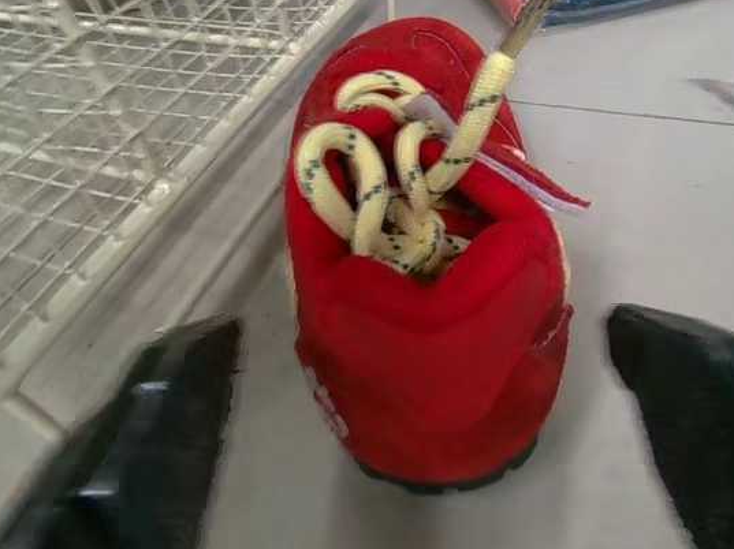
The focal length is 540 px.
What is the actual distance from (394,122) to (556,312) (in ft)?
0.162

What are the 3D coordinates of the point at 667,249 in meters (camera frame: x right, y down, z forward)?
(0.089, -0.007, 0.154)

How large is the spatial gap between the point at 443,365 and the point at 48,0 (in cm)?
10.9

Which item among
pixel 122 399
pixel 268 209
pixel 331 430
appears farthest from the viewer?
pixel 268 209

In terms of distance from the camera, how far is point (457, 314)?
0.082 m

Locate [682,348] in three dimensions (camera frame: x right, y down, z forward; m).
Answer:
(0.046, 0.011, 0.076)

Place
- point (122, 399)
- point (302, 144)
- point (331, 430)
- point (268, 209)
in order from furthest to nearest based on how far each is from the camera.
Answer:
point (268, 209) > point (331, 430) > point (302, 144) > point (122, 399)

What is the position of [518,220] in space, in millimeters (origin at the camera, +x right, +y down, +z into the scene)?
(27, -10, 95)

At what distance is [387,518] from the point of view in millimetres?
119

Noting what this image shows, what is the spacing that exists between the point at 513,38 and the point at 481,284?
43 mm

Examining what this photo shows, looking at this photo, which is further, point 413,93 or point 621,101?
point 621,101

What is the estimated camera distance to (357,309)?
0.281 ft

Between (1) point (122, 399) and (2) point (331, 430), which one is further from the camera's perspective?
(2) point (331, 430)

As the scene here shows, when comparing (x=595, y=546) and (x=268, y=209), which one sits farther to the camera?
(x=268, y=209)

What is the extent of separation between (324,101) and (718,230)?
12.4 centimetres

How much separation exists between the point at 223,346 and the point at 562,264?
62mm

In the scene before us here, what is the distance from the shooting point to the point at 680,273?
0.484ft

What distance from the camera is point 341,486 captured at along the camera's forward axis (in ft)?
0.408

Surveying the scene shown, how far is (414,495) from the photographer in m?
0.121

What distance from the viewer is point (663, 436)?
82 millimetres

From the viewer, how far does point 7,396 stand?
0.111 meters

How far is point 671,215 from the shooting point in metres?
0.162
